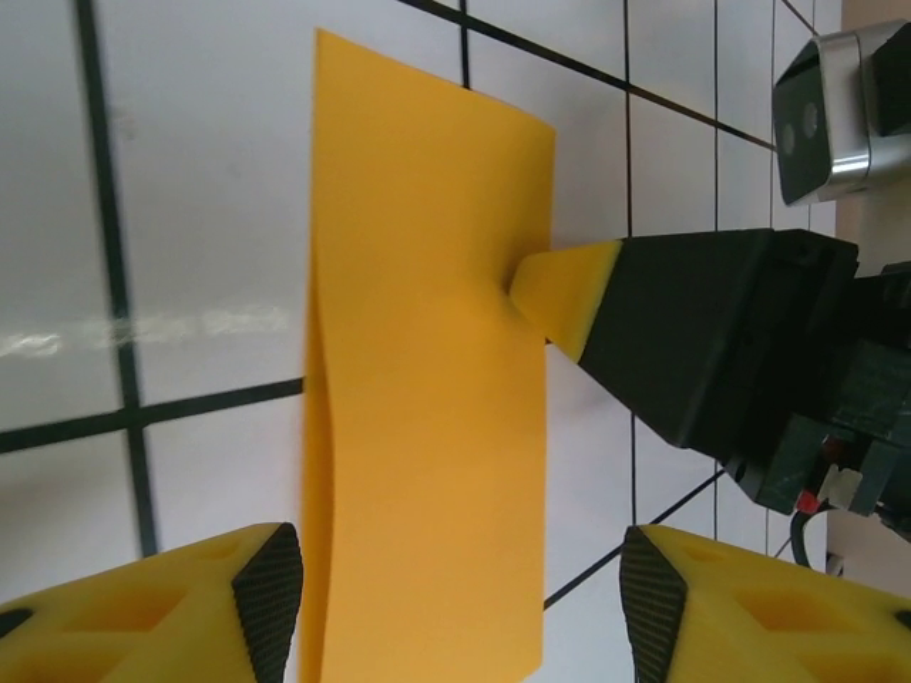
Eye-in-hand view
What is the current distance between the fingertips and the paper located at (434, 174)?
=> It's 10.8 centimeters.
